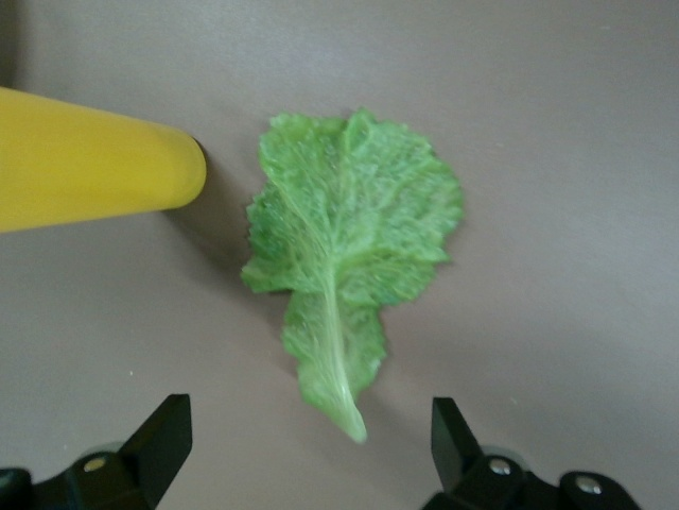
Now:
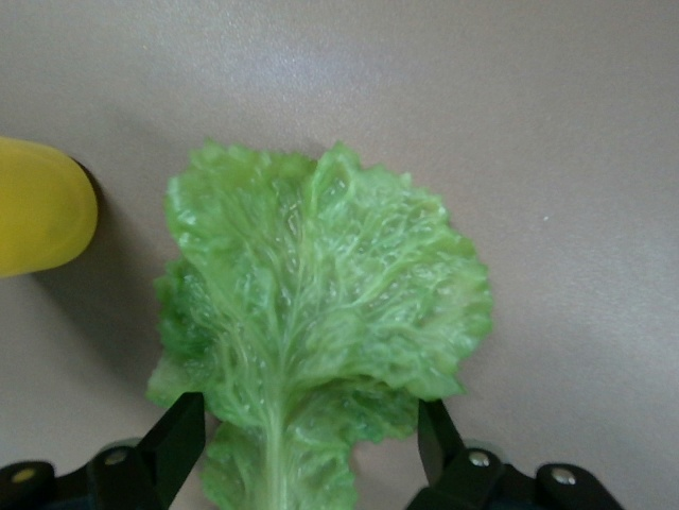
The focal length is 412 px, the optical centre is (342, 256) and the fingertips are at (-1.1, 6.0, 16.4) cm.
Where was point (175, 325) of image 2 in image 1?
[261, 236]
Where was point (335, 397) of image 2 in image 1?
[367, 275]
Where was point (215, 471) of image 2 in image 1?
[293, 326]
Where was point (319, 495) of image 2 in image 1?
[360, 337]
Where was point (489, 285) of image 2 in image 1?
[461, 189]
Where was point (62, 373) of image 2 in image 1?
[187, 277]
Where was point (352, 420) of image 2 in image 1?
[378, 290]
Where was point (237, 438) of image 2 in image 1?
[306, 301]
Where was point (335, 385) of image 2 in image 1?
[367, 264]
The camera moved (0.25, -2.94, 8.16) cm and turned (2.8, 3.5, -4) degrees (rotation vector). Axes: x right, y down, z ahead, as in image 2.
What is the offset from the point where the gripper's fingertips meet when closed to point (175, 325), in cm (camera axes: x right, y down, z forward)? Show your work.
Same point in image 1: (261, 236)
Lens distortion: small
With the camera's turn undone = (261, 236) rotated by (-2.8, -3.5, 4) degrees = (236, 249)
Disparity in y = 249 − 325 = -76 px
Pixels from centre = 249 − 256 = -7 px
Depth = (focal length × move down − pixels from centre × move ahead) / disparity = (412 × (-2.94) − (-7) × 8.16) / (-76) = (-1211.28 − (-57.12)) / (-76) = -1154.16 / (-76) = 15.2 cm
Right of the camera = (x − centre x) × depth / focal length = (175 − 342) × 15.2 / 412 = -6.2 cm
Down from the camera = (y − centre y) × depth / focal length = (325 − 256) × 15.2 / 412 = 2.5 cm
From the fingertips = (right, down, depth) − fingertips = (-6.2, 2.5, 15.2) − (-1.1, 6.0, 16.4) = (-5.1, -3.5, -1.2) cm
Would closing now pinch that exact spot? no
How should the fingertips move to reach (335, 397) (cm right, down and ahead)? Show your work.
Same point in image 1: (367, 275)
Lens distortion: small
With the camera's turn undone = (367, 275) rotated by (-2.8, -3.5, 4) degrees = (340, 296)
Disparity in y = 296 − 397 = -101 px
Pixels from centre = 296 − 256 = 40 px
Depth = (focal length × move down − pixels from centre × move ahead) / disparity = (412 × (-2.94) − 40 × 8.16) / (-101) = (-1211.28 − 326.4) / (-101) = -1537.68 / (-101) = 15.2 cm
Right of the camera = (x − centre x) × depth / focal length = (335 − 342) × 15.2 / 412 = -0.3 cm
Down from the camera = (y − centre y) × depth / focal length = (397 − 256) × 15.2 / 412 = 5.2 cm
From the fingertips = (right, down, depth) − fingertips = (-0.3, 5.2, 15.2) − (-1.1, 6.0, 16.4) = (0.8, -0.8, -1.2) cm
Would closing now pinch that exact spot? yes
